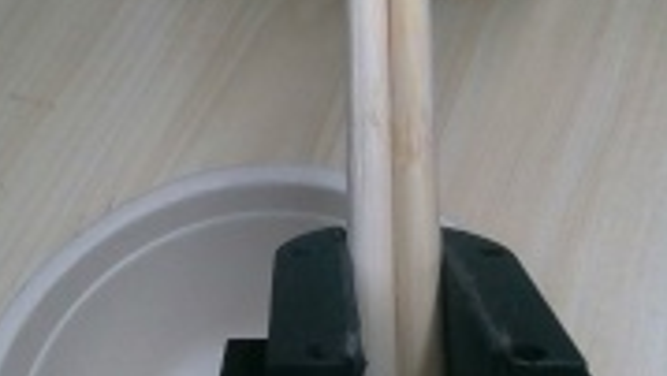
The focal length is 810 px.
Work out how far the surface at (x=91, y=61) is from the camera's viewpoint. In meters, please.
Estimated at 0.290 m.
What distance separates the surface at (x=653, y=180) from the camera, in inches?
I'd estimate 9.7 in.
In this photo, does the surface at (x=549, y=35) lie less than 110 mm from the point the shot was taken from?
nope
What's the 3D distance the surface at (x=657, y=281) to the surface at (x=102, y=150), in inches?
Around 7.0 in.
